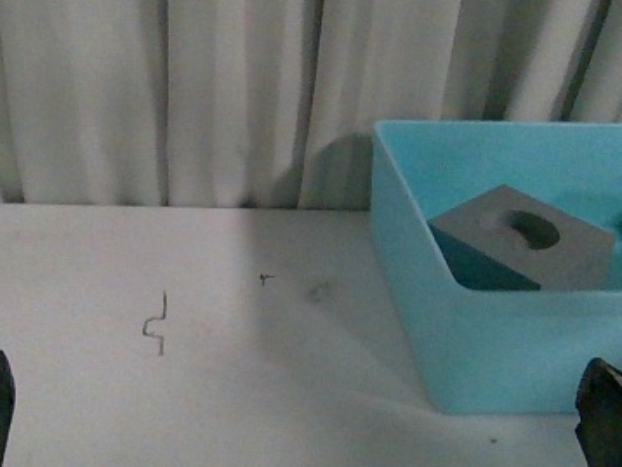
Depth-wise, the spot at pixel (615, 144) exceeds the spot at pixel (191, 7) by 10.4 cm.
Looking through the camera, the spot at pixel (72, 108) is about 56.1 cm away.
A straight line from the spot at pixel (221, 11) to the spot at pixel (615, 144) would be 35.1 cm long.
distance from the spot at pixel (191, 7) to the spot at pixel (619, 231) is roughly 42.9 cm
